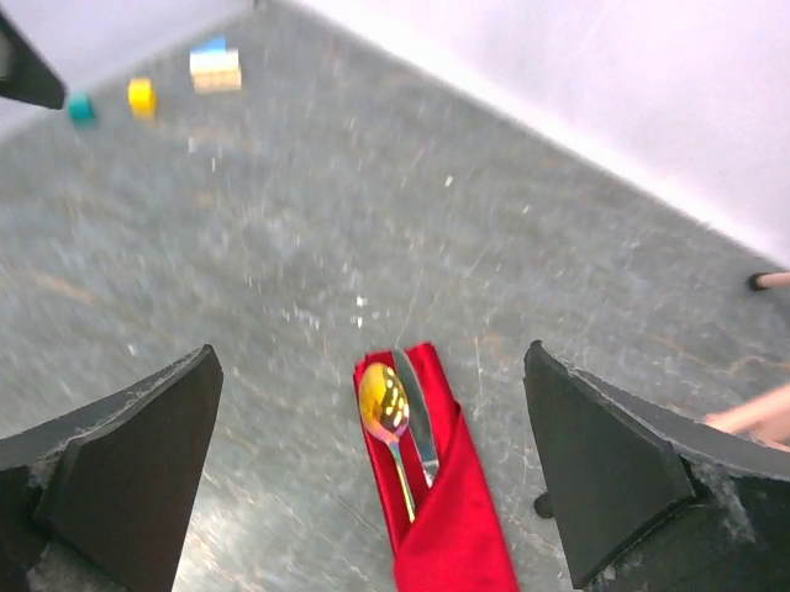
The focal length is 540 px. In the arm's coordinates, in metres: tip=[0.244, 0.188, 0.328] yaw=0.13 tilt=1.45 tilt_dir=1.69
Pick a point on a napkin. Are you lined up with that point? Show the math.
Napkin: at (451, 548)
Where the gripper would land if lowered straight down: (358, 536)
Gap right in the image ~ 0.071 m
Gap up in the image ~ -0.011 m
Image right, in the arm's axes = (cos(yaw), sin(yaw)) = (cos(0.13), sin(0.13)) = (0.992, 0.130)
Image up, in the arm's axes = (-sin(yaw), cos(yaw)) = (-0.130, 0.992)
Move = gap right * image right + gap up * image up = 0.071 * (0.992, 0.130) + (-0.011) * (-0.130, 0.992) = (0.072, -0.002) m
New position = tip + move = (0.244, 0.188) + (0.072, -0.002) = (0.316, 0.186) m
Length of the move = sqrt(0.072**2 + (-0.002)**2) = 0.072 m
Lined up (within 0.02 m)? 0.072 >= 0.02, so no
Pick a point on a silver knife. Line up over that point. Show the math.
Silver knife: at (404, 366)
Where the gripper would land if lowered straight down: (358, 536)
Gap right in the image ~ 0.042 m
Gap up in the image ~ 0.149 m
Image right, in the arm's axes = (cos(yaw), sin(yaw)) = (cos(0.13), sin(0.13)) = (0.992, 0.130)
Image up, in the arm's axes = (-sin(yaw), cos(yaw)) = (-0.130, 0.992)
Move = gap right * image right + gap up * image up = 0.042 * (0.992, 0.130) + 0.149 * (-0.130, 0.992) = (0.022, 0.153) m
New position = tip + move = (0.244, 0.188) + (0.022, 0.153) = (0.266, 0.341) m
Length of the move = sqrt(0.022**2 + 0.153**2) = 0.155 m
Lined up before the move (within 0.02 m)? 0.155 >= 0.02, so no
